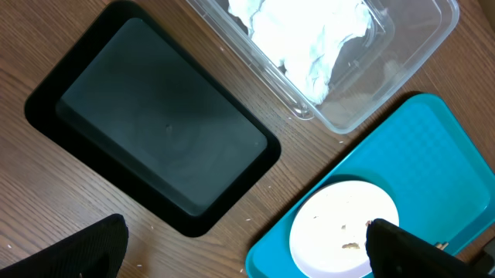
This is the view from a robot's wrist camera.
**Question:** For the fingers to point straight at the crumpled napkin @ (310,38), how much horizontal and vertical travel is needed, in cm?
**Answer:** 8.2 cm to the right / 4.7 cm up

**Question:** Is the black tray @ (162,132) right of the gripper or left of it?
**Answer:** left

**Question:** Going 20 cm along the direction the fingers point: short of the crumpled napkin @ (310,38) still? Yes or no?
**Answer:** yes

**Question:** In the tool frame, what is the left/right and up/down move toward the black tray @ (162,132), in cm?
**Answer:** 12.0 cm to the left / 7.0 cm down

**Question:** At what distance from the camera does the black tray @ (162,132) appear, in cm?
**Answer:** about 34.5 cm

